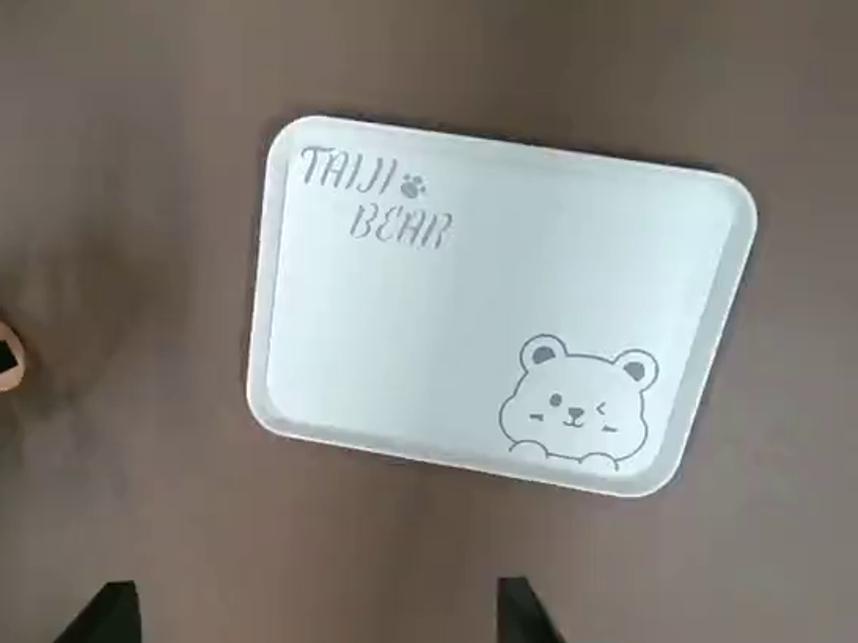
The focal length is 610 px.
1. Am I to the right of the tray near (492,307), meaning I should slide left? Reply YES or NO.
NO.
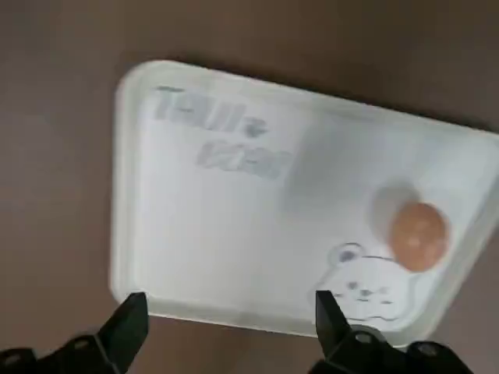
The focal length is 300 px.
2. Am I to the right of the light-brown egg, meaning I should slide left? Reply YES or NO.
NO.
